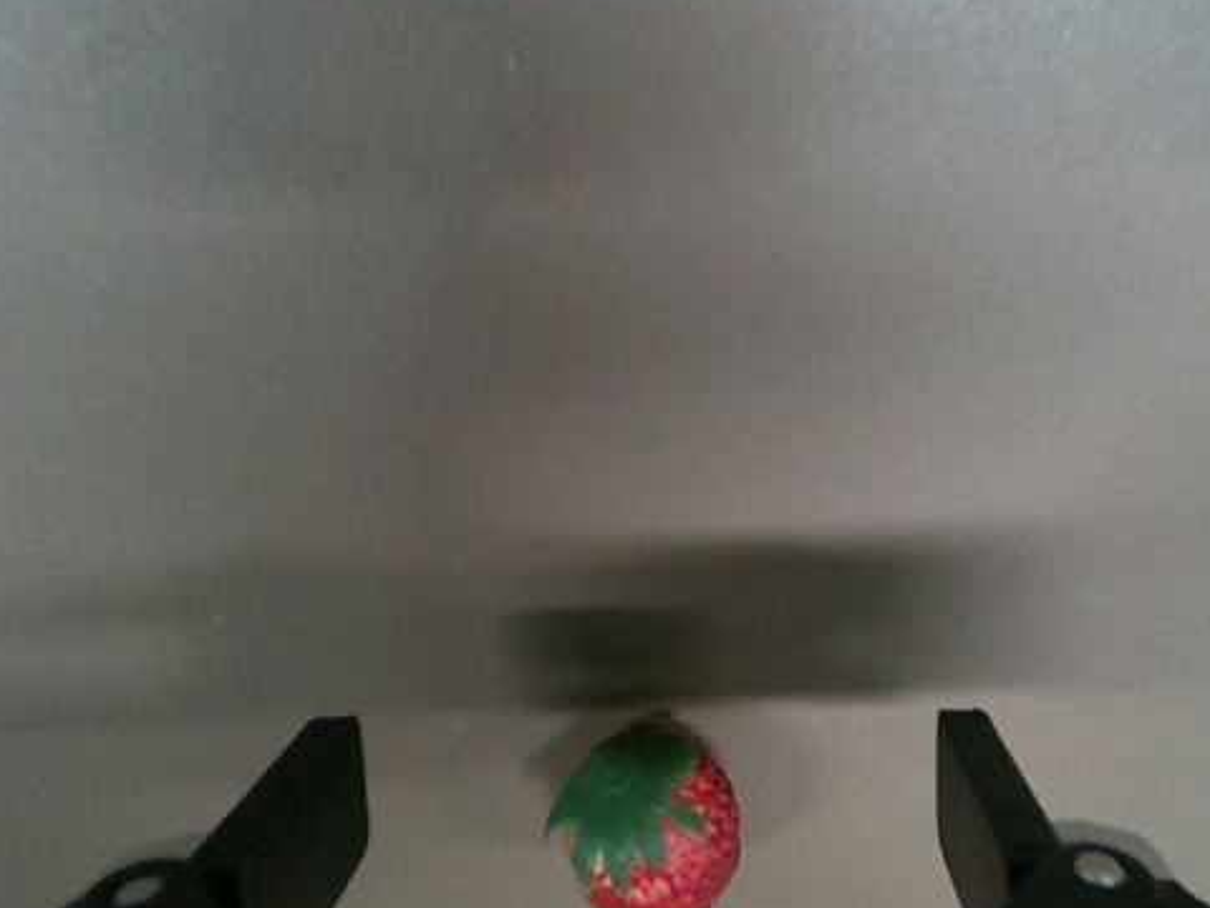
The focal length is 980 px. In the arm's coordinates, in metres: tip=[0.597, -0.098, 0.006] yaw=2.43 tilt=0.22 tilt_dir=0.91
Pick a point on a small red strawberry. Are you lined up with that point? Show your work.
Small red strawberry: pixel (646, 815)
Spot straight below the gripper: (655, 679)
Offset right in the picture ≈ -0.001 m
Offset up in the picture ≈ -0.011 m
Picture right, in the arm's axes = (cos(yaw), sin(yaw)) = (cos(2.43), sin(2.43)) = (-0.757, 0.653)
Picture up, in the arm's axes = (-sin(yaw), cos(yaw)) = (-0.653, -0.757)
Move = offset right × picture right + offset up × picture up = -0.001 × (-0.757, 0.653) + (-0.011) × (-0.653, -0.757) = (0.008, 0.008) m
New position = tip + move = (0.597, -0.098) + (0.008, 0.008) = (0.605, -0.090) m
Distance to move = √(0.008² + 0.008²) = 0.011 m
Lined up (within 0.02 m)? 0.011 < 0.02, so yes
